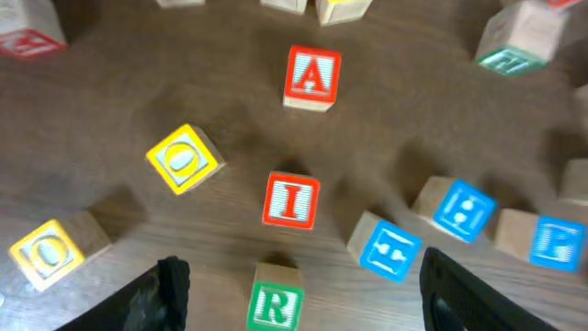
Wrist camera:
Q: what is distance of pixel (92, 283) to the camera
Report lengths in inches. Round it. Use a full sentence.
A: The camera is separated from pixel (92, 283) by 8 in.
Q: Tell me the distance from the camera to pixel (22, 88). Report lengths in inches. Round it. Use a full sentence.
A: Judging by eye, pixel (22, 88) is 8 in from the camera.
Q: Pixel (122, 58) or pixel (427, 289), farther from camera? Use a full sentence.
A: Given pixel (122, 58) and pixel (427, 289), the farther one from the lens is pixel (122, 58).
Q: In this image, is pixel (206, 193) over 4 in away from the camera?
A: yes
